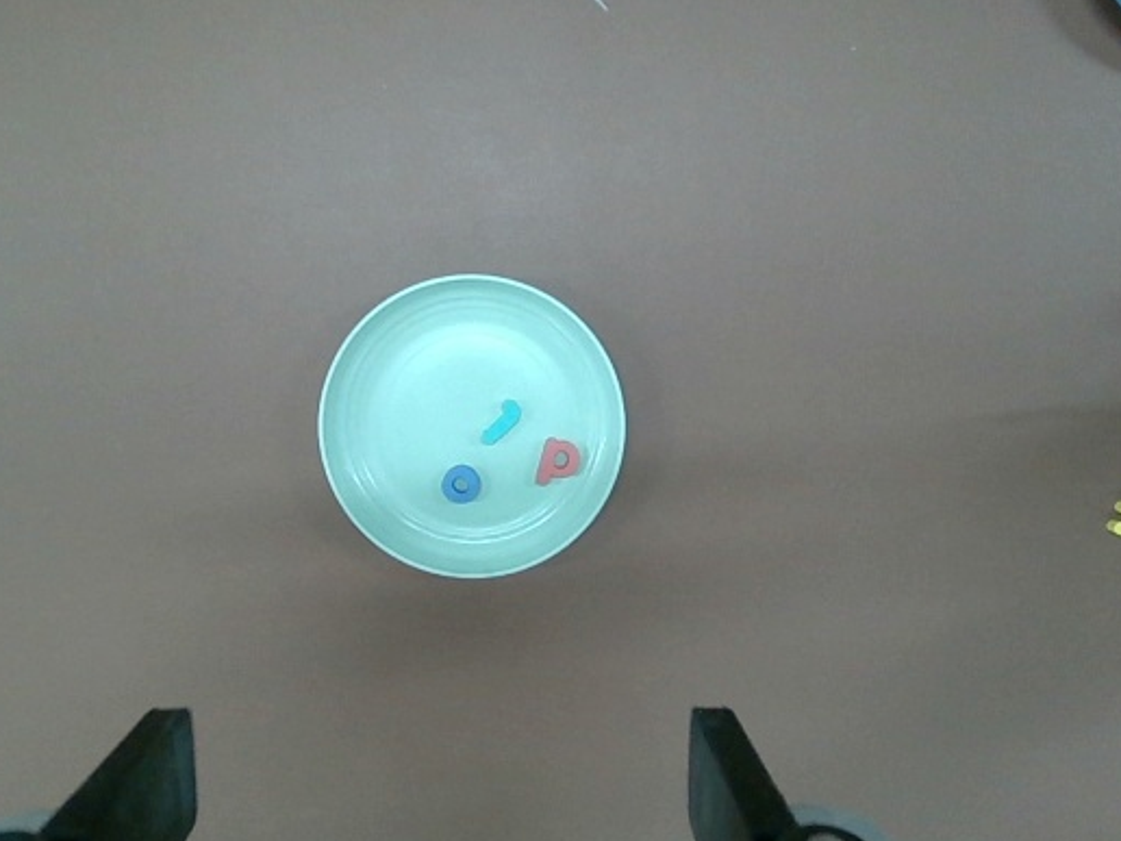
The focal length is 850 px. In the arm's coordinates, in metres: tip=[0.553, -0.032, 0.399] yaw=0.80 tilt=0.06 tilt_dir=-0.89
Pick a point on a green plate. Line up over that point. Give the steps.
Green plate: at (474, 411)
Going straight down, the gripper lands at: (487, 412)
Offset right in the image ≈ -0.008 m
Offset up in the image ≈ 0.000 m
Image right, in the arm's axes = (cos(yaw), sin(yaw)) = (cos(0.80), sin(0.80)) = (0.697, 0.717)
Image up, in the arm's axes = (-sin(yaw), cos(yaw)) = (-0.717, 0.697)
Move = offset right × image right + offset up × image up = -0.008 × (0.697, 0.717) + 0.000 × (-0.717, 0.697) = (-0.006, -0.006) m
Goal = tip + move = (0.553, -0.032) + (-0.006, -0.006) = (0.547, -0.038) m
Distance to move = √((-0.006)² + (-0.006)²) = 0.008 m
Lined up before moving (within 0.02 m)? 0.008 < 0.02, so yes
